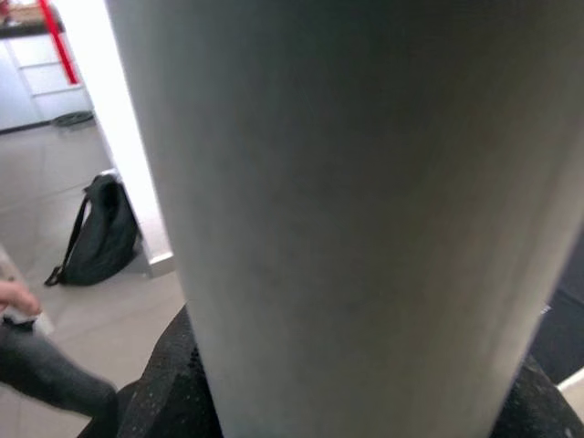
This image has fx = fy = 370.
does the spot at [213, 421] exceed 1.3 inches in distance from the camera Yep
Camera-to-spot at [535, 365] range (inches)? Leave out the unit. 2.6
At what distance from the camera does the spot at [287, 391] appear (inches)? Leave out the unit. 2.4
The spot at [495, 260] is how far from the camera (inches)? Leave out the unit. 1.9
For this image, determine the depth of the spot at [261, 338]. (Unit: inches) Leave out the unit. 2.2
Has the spot at [192, 88] got more than 0.75 inches of space between it and the camera? Yep
